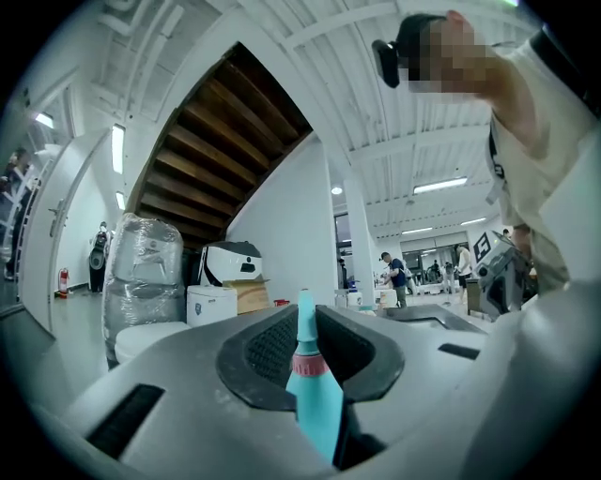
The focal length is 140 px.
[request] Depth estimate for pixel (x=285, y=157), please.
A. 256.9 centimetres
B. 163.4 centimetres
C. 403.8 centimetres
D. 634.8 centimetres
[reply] B
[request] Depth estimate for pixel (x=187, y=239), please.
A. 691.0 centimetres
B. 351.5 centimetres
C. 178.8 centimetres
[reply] C
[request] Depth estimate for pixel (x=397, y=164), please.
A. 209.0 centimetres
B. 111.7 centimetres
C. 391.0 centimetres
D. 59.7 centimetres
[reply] A
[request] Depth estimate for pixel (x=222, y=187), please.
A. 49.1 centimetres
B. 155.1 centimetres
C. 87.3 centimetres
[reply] B
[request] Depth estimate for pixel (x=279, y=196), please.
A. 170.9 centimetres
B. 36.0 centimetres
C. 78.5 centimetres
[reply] A
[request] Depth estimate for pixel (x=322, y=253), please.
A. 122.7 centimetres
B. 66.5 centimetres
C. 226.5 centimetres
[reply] A
